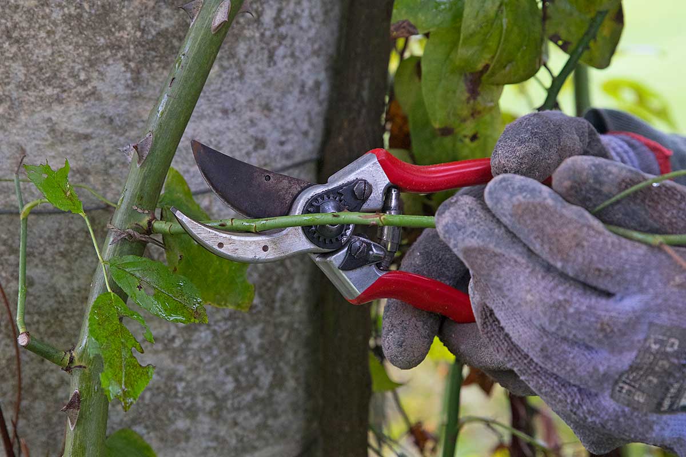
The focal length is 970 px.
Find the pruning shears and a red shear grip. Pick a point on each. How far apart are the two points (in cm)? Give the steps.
Pruning shears: at (339, 239), depth ≈ 47.7 cm
Red shear grip: at (419, 295), depth ≈ 48.2 cm
Difference across the image ≈ 4.9 cm
Depth difference = 48.2 - 47.7 = 0.5 cm
Distance = sqrt(difference across the image^2 + depth difference^2) = sqrt(4.9^2 + 0.5^2) = 4.9 cm
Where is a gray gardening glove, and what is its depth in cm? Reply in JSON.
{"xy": [438, 261], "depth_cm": 52.1}
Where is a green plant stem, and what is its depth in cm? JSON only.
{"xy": [302, 222], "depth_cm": 42.3}
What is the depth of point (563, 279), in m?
0.39
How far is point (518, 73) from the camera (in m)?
0.54
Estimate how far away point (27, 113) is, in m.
0.49
